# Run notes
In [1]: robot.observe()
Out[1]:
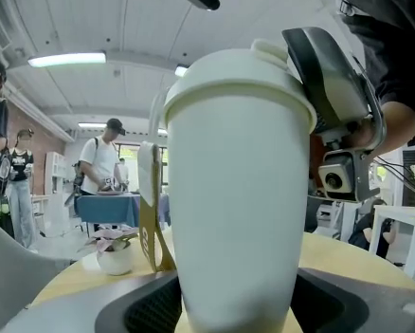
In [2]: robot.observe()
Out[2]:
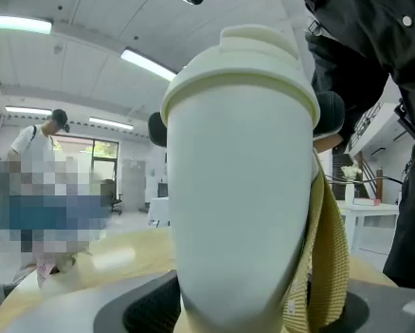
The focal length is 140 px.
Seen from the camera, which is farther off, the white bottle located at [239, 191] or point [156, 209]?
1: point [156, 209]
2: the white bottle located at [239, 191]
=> 1
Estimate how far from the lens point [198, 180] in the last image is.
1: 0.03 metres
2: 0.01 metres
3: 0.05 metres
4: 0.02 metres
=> 3
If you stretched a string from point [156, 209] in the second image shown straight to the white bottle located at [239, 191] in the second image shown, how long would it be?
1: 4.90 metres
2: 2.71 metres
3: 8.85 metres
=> 2
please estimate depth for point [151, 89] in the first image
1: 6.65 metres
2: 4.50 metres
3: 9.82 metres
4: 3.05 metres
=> 4
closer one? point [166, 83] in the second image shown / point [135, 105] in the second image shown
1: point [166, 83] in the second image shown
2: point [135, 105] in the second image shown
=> 1
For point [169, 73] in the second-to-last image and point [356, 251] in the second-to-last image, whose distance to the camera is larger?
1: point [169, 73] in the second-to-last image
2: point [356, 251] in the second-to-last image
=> 1
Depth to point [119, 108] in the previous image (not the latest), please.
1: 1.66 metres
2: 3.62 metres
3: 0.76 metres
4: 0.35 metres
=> 2
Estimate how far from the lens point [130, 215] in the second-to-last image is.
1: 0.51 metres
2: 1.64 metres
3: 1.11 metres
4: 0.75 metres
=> 3
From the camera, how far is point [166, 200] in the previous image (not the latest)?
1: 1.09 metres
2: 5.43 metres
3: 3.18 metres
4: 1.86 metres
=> 4
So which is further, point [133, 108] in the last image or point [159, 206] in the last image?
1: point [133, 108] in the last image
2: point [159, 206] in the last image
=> 1
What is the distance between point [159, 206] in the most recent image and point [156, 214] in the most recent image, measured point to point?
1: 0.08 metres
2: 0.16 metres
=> 2
